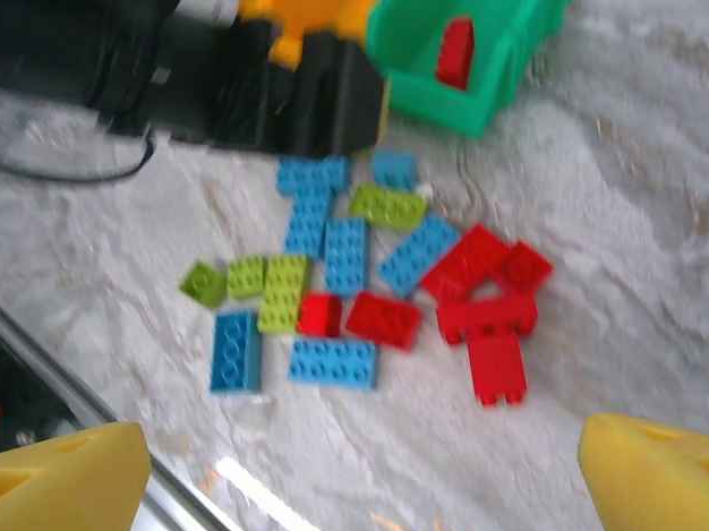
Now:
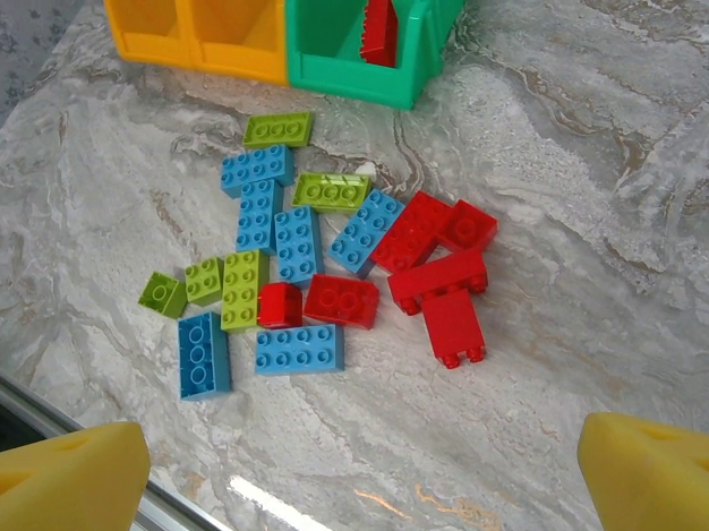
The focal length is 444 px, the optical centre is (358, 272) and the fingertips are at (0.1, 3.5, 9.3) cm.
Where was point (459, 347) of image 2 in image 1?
[499, 388]
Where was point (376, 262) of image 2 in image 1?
[424, 287]
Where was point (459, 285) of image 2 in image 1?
[506, 325]
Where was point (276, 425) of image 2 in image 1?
[300, 434]
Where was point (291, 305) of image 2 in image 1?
[332, 316]
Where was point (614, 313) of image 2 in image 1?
[661, 378]
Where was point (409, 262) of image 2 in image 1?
[458, 293]
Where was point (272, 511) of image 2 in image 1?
[284, 520]
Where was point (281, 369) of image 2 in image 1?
[313, 380]
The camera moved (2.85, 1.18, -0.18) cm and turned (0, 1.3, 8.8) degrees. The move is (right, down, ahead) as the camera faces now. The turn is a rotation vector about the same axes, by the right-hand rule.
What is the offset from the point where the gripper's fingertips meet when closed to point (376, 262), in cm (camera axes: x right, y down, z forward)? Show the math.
Same point in image 1: (424, 287)
Lens distortion: small
Without the rotation = (424, 287) rotated by (0, -1.3, -8.8) degrees = (415, 277)
Parallax in x = 415 − 376 = 39 px
Pixels from centre = 415 − 358 = 57 px
Depth = (focal length × move right − pixels from centre × move ahead) ÷ parallax = (444 × 2.85 − 57 × (-0.18)) ÷ 39 = (1265.4 − (-10.26)) ÷ 39 = 1275.66 ÷ 39 = 32.7 cm
Right of the camera = (x − centre x) × depth ÷ focal length = (376 − 358) × 32.7 ÷ 444 = 1.3 cm
Down from the camera = (y − centre y) × depth ÷ focal length = (262 − 272) × 32.7 ÷ 444 = -0.7 cm
From the fingertips = (right, down, depth) − fingertips = (1.3, -0.7, 32.7) − (0.1, 3.5, 9.3) = (1.2, -4.2, 23.4) cm
Between the fingers? no
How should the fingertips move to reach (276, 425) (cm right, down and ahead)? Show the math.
Same point in image 1: (300, 434)
Lens distortion: small
Without the rotation = (300, 434) rotated by (0, -1.3, -8.8) degrees = (315, 442)
Parallax in x = 315 − 276 = 39 px
Pixels from centre = 315 − 358 = -43 px
Depth = (focal length × move right − pixels from centre × move ahead) ÷ parallax = (444 × 2.85 − (-43) × (-0.18)) ÷ 39 = (1265.4 − 7.74) ÷ 39 = 1257.66 ÷ 39 = 32.2 cm
Right of the camera = (x − centre x) × depth ÷ focal length = (276 − 358) × 32.2 ÷ 444 = -5.9 cm
Down from the camera = (y − centre y) × depth ÷ focal length = (425 − 272) × 32.2 ÷ 444 = 11.1 cm
From the fingertips = (right, down, depth) − fingertips = (-5.9, 11.1, 32.2) − (0.1, 3.5, 9.3) = (-6.0, 7.6, 22.9) cm
Between the fingers? no
